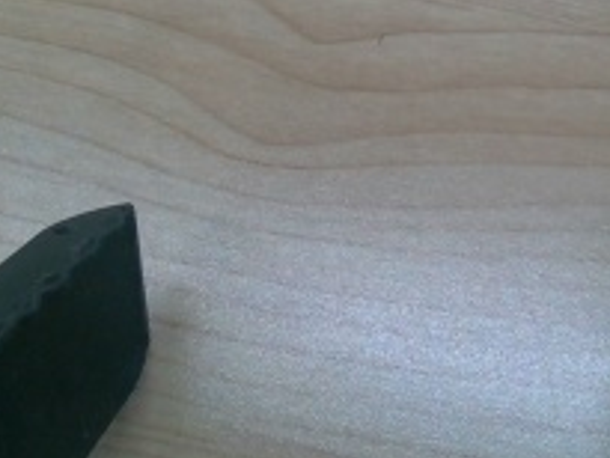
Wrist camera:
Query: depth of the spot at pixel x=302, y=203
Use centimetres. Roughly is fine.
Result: 11 cm
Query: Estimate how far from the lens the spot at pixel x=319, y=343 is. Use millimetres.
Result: 100 mm
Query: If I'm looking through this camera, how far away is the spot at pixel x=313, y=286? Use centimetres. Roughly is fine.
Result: 10 cm
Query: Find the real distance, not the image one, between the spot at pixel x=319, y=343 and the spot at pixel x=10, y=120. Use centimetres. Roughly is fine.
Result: 7 cm
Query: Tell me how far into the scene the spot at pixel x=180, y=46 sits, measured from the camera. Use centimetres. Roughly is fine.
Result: 13 cm
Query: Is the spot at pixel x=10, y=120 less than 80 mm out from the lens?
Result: Nope
